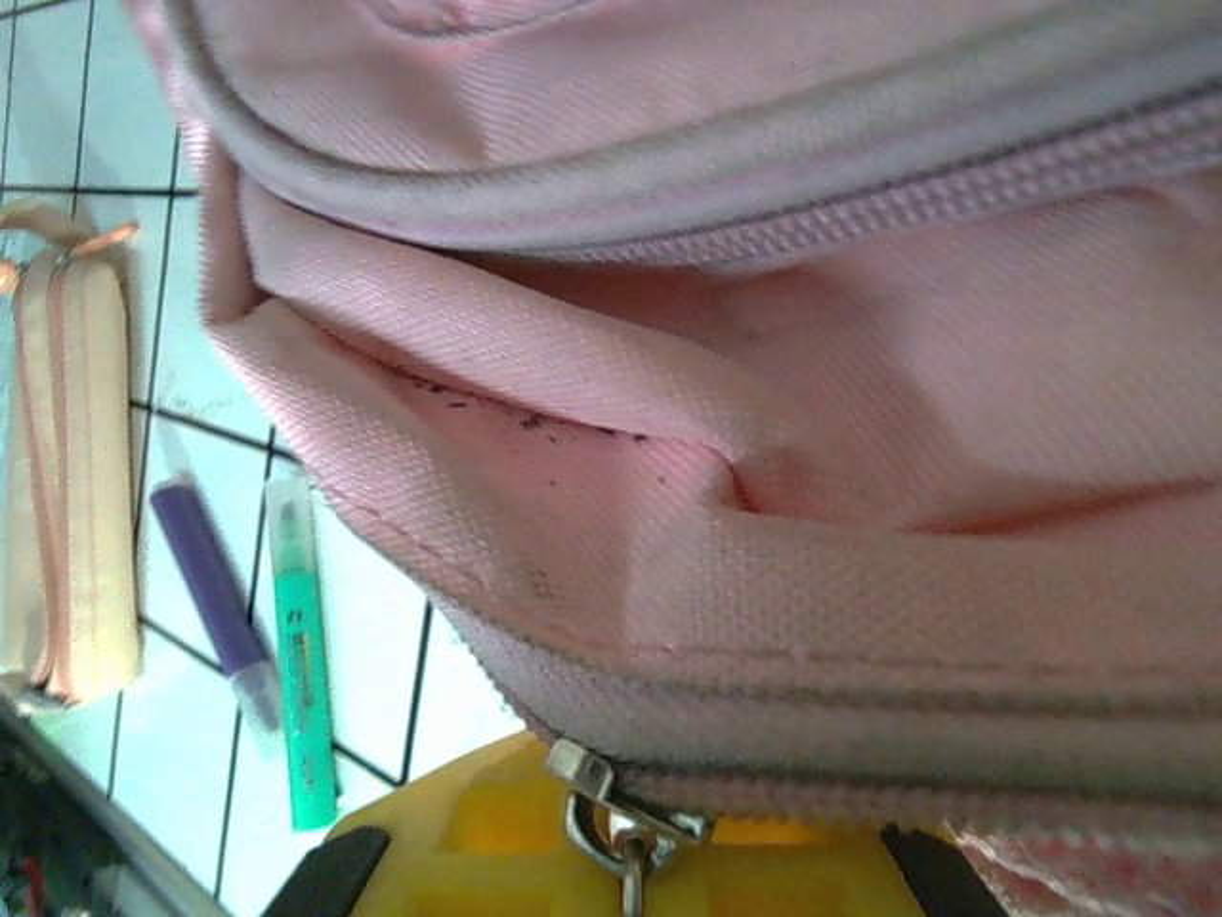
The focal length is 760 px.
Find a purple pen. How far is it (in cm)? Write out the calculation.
Pixel: (205, 568)
Edges: (201, 618), (243, 599)
Size in the image = sqrt((243 - 201)^2 + (618 - 599)^2) = 46 px
Actual size ≈ 1.8 cm
Depth = focal length * actual size / size in the image = 760 * 1.8 / 46 = 29.7 cm
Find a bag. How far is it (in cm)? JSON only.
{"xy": [69, 640], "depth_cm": 33.8}
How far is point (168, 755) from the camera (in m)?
0.346
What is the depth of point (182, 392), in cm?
33.7
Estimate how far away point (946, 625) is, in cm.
6.6
